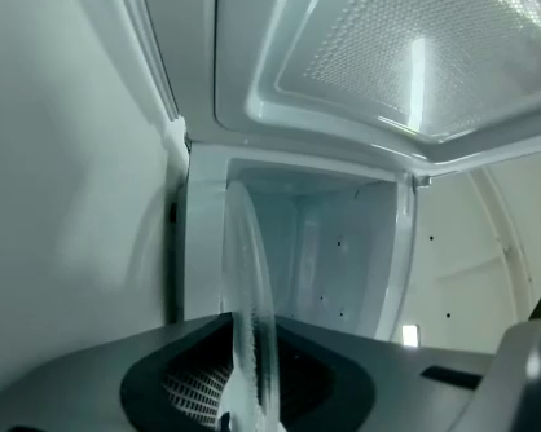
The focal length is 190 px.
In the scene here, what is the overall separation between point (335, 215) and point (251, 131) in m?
0.237

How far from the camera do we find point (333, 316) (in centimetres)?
29.8

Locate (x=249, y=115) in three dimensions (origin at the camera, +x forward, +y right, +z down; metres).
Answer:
(0.093, -0.010, -0.052)

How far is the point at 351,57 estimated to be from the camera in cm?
6.4

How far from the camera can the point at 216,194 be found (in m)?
0.135

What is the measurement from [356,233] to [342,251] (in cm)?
5.2

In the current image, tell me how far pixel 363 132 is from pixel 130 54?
13.1cm

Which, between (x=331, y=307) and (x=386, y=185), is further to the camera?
(x=331, y=307)

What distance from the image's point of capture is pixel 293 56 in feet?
0.215

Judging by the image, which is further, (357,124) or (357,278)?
(357,278)

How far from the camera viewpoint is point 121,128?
0.212 ft

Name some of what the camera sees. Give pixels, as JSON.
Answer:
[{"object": "plate", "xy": [250, 298]}]

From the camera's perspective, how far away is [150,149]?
0.328 feet

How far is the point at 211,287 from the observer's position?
13.3cm

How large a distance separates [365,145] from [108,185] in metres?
0.145

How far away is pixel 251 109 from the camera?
0.090 metres

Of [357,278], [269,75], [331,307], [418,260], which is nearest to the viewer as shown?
[269,75]

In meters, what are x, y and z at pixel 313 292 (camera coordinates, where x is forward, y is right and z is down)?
(0.371, 0.087, 0.151)
